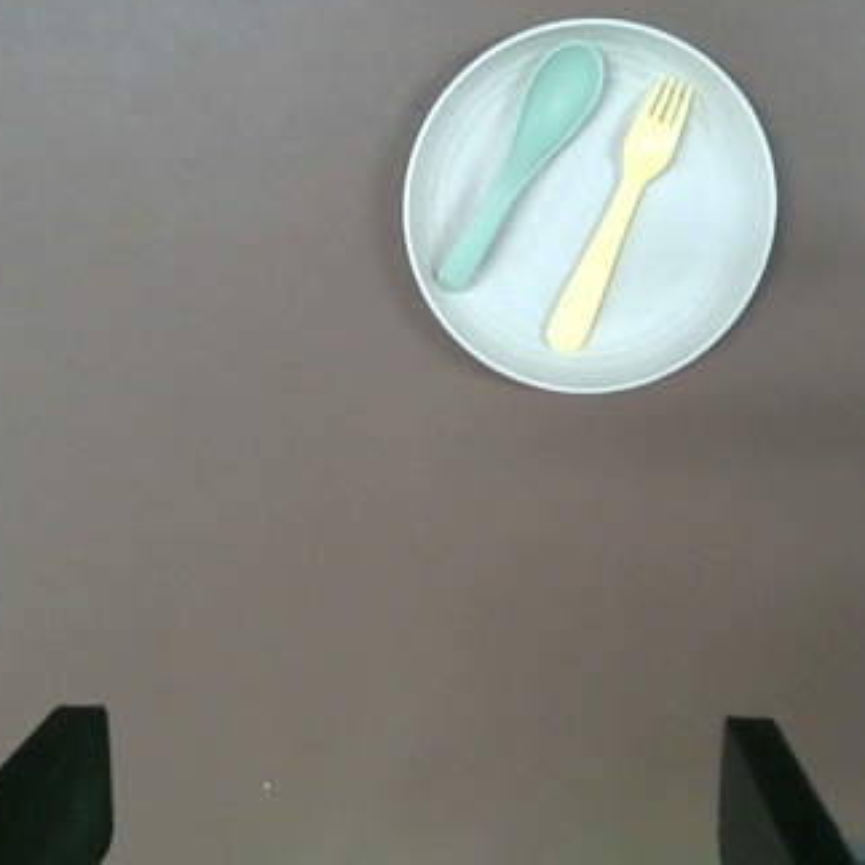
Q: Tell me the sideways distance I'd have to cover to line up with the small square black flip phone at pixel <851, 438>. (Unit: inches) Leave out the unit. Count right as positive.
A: No small square black flip phone visible
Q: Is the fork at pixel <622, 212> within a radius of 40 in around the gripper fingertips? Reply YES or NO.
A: YES
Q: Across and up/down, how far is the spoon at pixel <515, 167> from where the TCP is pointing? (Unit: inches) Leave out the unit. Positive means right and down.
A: 1.1, -5.7
